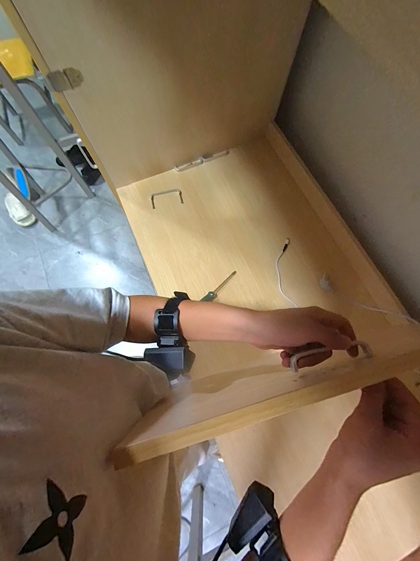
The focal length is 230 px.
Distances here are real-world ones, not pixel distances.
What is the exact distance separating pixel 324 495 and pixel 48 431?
277mm

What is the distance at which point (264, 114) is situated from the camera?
28.57 inches

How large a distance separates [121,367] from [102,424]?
0.10 meters

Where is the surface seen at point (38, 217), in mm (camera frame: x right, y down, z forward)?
(-1110, -404, 1465)

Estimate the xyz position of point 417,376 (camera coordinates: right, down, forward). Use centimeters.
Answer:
(56.0, 25.8, 61.4)

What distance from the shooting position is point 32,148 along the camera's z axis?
67.78 inches

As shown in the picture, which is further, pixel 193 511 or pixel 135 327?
pixel 193 511

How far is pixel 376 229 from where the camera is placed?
0.68 meters

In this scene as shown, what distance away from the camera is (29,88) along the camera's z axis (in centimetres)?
145.2

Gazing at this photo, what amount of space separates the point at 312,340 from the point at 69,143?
159.0 centimetres

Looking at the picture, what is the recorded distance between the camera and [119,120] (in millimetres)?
621

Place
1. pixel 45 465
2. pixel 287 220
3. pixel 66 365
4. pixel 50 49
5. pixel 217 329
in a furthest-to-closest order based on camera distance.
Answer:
1. pixel 287 220
2. pixel 50 49
3. pixel 217 329
4. pixel 66 365
5. pixel 45 465

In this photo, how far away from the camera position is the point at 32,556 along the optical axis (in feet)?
0.41

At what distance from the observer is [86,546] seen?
151mm

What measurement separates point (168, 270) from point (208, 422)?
0.53 metres

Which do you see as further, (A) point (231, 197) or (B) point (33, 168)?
(B) point (33, 168)

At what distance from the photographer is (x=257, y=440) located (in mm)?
565

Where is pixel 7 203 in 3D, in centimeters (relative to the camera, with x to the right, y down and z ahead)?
(-129.8, -49.6, 145.5)

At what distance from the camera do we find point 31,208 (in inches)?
56.30

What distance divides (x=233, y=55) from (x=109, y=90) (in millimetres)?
306

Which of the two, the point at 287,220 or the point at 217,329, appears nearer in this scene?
the point at 217,329

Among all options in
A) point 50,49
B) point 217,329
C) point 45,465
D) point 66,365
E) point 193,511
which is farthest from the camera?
point 193,511

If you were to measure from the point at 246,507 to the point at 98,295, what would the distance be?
328 millimetres
